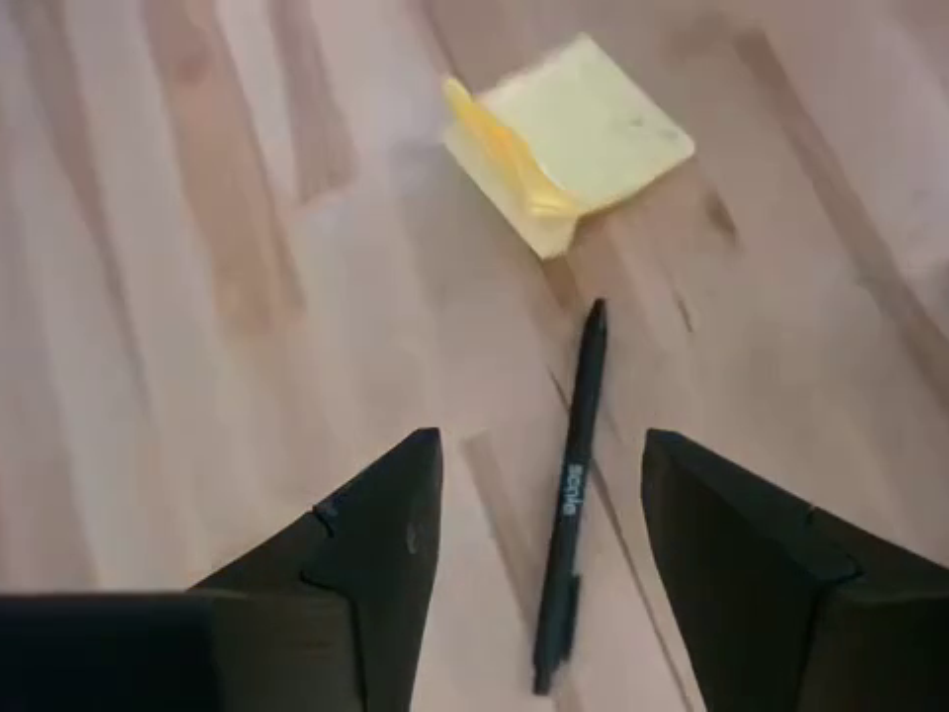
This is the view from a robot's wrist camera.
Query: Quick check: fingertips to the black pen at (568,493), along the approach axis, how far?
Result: 105 mm.
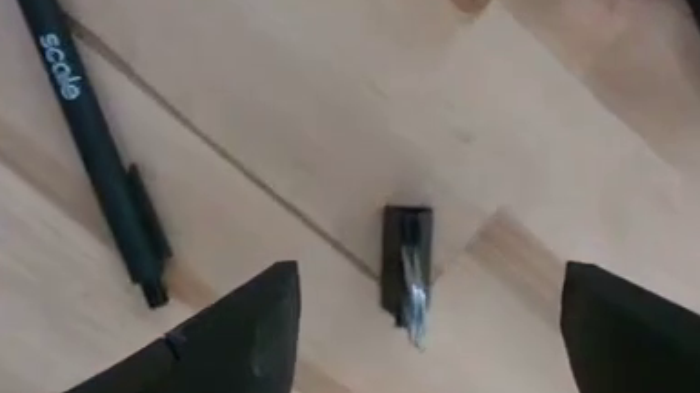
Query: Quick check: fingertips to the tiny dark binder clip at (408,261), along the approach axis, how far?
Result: 61 mm.
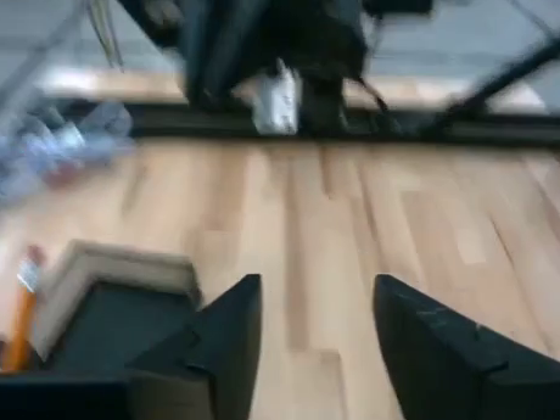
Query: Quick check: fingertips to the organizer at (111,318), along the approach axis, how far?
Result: 183 mm.
